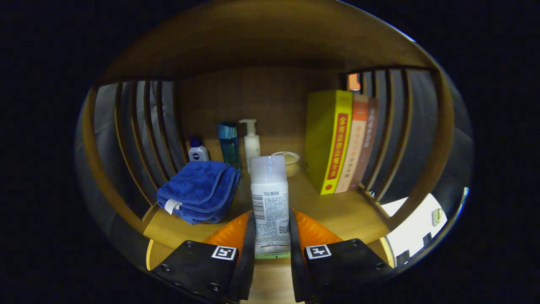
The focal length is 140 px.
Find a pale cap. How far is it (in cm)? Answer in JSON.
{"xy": [268, 169], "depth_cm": 11.0}
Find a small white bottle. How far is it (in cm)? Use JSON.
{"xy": [197, 151], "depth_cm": 40.6}
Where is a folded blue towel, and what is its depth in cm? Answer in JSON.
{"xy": [198, 192], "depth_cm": 27.2}
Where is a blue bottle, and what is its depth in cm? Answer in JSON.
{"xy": [228, 143], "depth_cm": 39.9}
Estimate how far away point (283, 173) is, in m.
0.117
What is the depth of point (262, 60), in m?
0.259
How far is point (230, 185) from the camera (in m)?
0.296
